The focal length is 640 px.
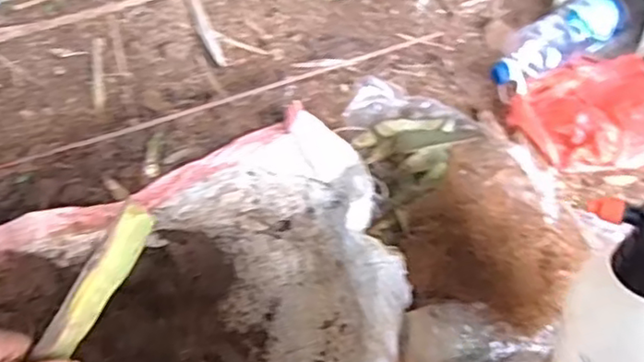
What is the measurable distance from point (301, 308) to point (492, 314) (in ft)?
0.758

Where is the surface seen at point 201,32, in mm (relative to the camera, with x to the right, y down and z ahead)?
(-198, -244, 1046)

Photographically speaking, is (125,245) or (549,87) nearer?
(125,245)

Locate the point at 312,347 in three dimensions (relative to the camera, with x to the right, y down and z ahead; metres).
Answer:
(-0.012, 0.200, 0.771)

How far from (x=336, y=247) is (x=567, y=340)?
0.345 meters

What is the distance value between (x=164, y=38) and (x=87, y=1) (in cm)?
17.7

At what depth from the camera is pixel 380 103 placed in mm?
997

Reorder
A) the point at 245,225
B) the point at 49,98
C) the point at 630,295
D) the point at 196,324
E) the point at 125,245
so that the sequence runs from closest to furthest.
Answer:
1. the point at 125,245
2. the point at 630,295
3. the point at 196,324
4. the point at 245,225
5. the point at 49,98

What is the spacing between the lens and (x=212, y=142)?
944 mm

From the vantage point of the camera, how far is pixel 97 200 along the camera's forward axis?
2.899 ft

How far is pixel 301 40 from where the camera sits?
3.579ft

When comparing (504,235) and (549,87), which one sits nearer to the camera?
(504,235)

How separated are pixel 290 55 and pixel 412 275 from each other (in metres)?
0.441

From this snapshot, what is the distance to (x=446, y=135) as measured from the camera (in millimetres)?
968

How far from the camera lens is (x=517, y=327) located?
77.9 centimetres

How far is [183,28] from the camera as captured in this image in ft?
3.489

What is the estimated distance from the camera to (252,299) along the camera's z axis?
80.8cm

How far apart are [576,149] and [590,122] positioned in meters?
0.046

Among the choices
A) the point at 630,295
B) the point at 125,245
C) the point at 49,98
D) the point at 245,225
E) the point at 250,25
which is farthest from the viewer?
the point at 250,25

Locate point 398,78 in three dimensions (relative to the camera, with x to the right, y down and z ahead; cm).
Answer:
(12.0, -16.3, 102.9)

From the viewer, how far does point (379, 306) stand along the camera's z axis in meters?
0.735

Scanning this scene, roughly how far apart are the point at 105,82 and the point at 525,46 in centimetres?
67.0
